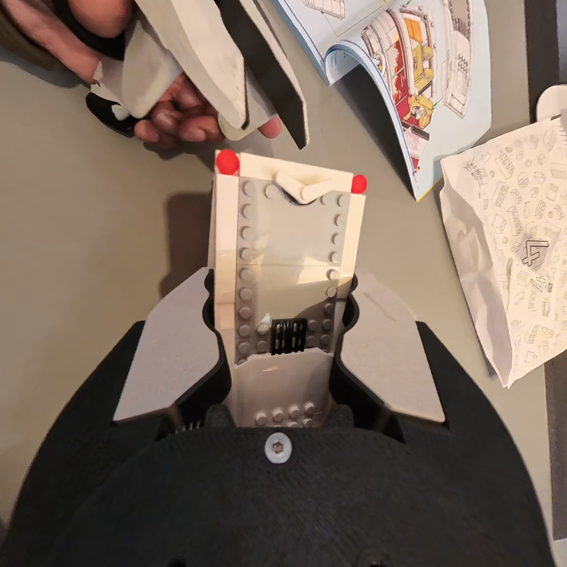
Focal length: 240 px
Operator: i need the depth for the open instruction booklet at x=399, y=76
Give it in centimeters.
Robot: About 19.4 centimeters.
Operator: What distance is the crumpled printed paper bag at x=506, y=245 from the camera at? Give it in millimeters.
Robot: About 256 millimeters.
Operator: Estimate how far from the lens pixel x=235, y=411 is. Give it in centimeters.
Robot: About 10.7 centimeters.
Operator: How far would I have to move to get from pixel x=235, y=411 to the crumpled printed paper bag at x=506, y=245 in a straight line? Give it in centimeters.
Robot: About 31.7 centimeters.
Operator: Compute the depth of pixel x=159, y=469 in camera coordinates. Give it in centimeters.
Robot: About 4.7 centimeters.
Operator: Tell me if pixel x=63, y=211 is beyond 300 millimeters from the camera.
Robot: No.
